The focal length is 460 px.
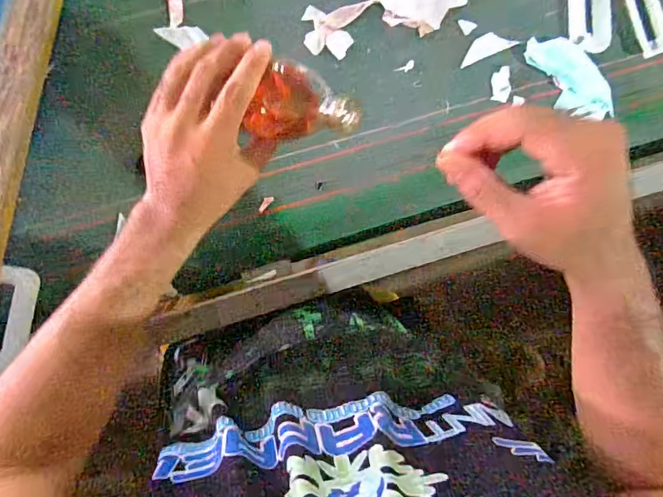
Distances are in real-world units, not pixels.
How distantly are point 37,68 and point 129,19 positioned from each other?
11.9cm

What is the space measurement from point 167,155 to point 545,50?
511 millimetres

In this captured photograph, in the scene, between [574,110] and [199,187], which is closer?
[199,187]

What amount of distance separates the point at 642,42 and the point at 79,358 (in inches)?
28.98

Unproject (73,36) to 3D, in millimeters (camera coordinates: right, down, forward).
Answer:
(-295, -242, 513)

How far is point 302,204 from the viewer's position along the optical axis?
589 millimetres

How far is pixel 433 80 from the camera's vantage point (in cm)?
59.9

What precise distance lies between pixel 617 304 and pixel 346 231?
33.8 cm

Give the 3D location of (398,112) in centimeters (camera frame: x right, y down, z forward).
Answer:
(8.5, -17.4, 59.4)

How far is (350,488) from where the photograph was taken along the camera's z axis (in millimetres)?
279

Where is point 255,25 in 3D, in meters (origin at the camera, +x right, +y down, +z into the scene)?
(-0.097, -0.280, 0.575)

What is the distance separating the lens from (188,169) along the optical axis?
346 mm

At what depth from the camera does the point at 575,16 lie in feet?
1.992

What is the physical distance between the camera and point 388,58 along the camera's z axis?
0.589m

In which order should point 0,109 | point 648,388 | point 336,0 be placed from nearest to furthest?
point 648,388 → point 0,109 → point 336,0

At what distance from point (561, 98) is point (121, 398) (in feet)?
2.014

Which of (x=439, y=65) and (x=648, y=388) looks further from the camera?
(x=439, y=65)

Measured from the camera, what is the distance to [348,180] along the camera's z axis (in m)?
0.586

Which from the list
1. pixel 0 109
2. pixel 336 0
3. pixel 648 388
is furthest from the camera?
pixel 336 0

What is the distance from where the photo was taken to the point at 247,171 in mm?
391

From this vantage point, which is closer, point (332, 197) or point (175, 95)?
point (175, 95)

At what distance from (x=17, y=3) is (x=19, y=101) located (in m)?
0.109

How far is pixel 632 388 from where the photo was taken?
0.329 meters
